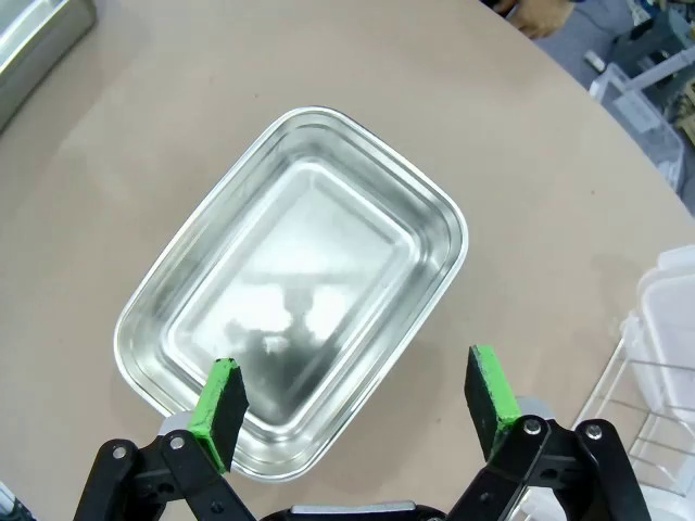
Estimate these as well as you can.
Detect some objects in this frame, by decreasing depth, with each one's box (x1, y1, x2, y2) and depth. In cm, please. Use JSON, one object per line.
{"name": "clear plastic bin", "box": [589, 64, 684, 191], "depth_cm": 131.3}
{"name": "white wire rack", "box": [509, 340, 695, 521], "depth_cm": 28.0}
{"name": "silver metal tray", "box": [114, 107, 468, 481], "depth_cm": 25.1}

